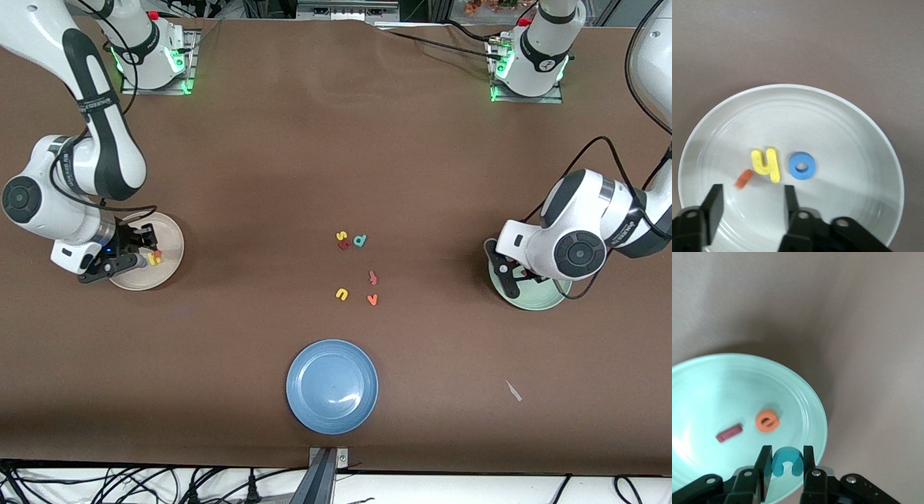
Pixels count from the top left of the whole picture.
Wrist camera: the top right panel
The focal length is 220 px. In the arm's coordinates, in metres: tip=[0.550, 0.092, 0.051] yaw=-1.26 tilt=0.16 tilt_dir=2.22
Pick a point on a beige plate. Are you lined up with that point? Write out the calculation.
Beige plate: at (858, 128)
Spot straight below the gripper: (763, 173)
Gap right in the picture ≈ 0.082 m
Gap up in the picture ≈ 0.046 m
Picture right, in the arm's axes = (cos(yaw), sin(yaw)) = (cos(-1.26), sin(-1.26)) = (0.306, -0.952)
Picture up, in the arm's axes = (-sin(yaw), cos(yaw)) = (0.952, 0.306)
Move = gap right * picture right + gap up * picture up = 0.082 * (0.306, -0.952) + 0.046 * (0.952, 0.306) = (0.069, -0.064) m
Target = tip + move = (0.550, 0.092) + (0.069, -0.064) = (0.619, 0.028) m
Length of the move = sqrt(0.069^2 + (-0.064)^2) = 0.094 m
Lined up (within 0.02 m)? 0.094 >= 0.02, so no
